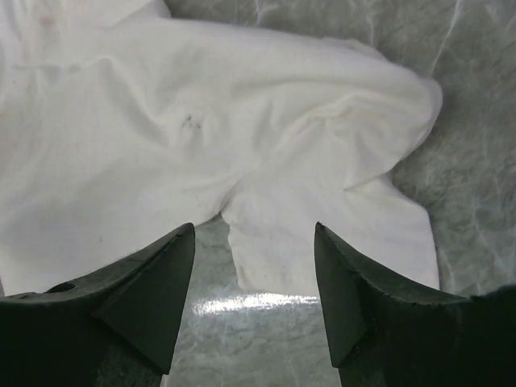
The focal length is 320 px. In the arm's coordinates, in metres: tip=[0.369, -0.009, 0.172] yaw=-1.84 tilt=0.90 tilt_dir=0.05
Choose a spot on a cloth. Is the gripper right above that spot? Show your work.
Cloth: pixel (147, 122)
Where the gripper would land: (323, 206)
Offset right in the image: about -0.202 m
Offset up in the image: about 0.090 m
Image right, in the arm's axes = (cos(yaw), sin(yaw)) = (cos(-1.84), sin(-1.84)) = (-0.266, -0.964)
Image up, in the arm's axes = (-sin(yaw), cos(yaw)) = (0.964, -0.266)
Move = offset right * image right + offset up * image up = -0.202 * (-0.266, -0.964) + 0.090 * (0.964, -0.266) = (0.140, 0.171) m
New position = tip + move = (0.369, -0.009) + (0.140, 0.171) = (0.509, 0.162) m
Distance to move = sqrt(0.140^2 + 0.171^2) = 0.221 m
Lined up (within 0.02 m)? 0.221 >= 0.02, so no
